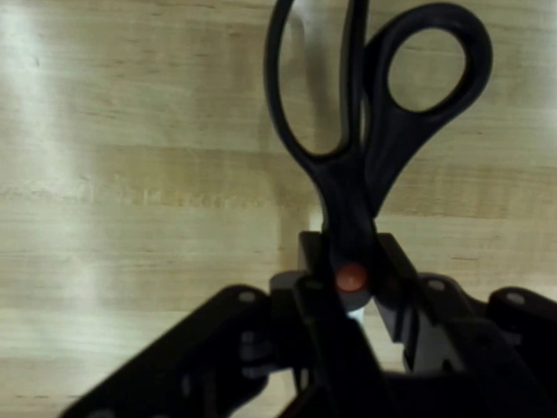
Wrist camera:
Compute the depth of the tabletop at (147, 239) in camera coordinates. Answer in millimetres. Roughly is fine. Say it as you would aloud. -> Two hundred eight millimetres
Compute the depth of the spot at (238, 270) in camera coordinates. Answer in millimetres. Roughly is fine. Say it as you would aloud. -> Two hundred seventeen millimetres
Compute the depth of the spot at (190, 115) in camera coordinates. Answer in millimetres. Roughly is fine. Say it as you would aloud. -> One hundred ninety-five millimetres
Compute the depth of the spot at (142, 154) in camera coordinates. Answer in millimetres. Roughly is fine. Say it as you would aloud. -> One hundred ninety-eight millimetres
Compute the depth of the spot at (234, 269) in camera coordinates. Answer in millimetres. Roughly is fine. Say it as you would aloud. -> Two hundred sixteen millimetres
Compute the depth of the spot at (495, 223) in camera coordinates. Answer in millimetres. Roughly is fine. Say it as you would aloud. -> Two hundred twenty-three millimetres
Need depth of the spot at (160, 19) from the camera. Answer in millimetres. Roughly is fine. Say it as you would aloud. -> One hundred eighty-four millimetres
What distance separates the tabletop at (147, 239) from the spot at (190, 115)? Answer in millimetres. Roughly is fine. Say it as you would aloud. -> Sixty millimetres
